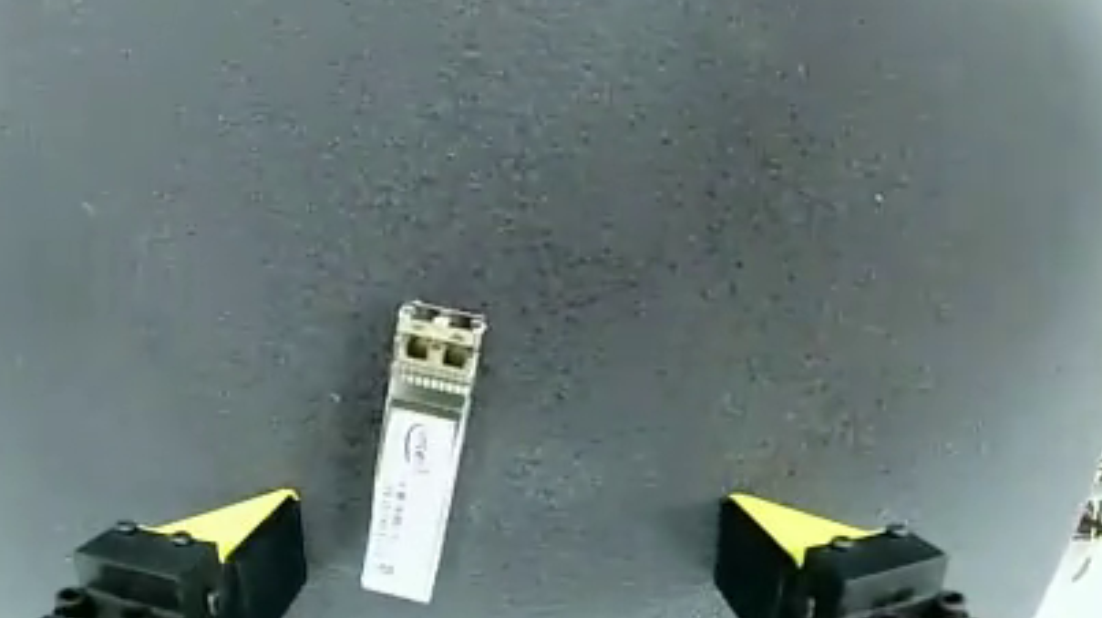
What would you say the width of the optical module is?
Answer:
0.013 meters.
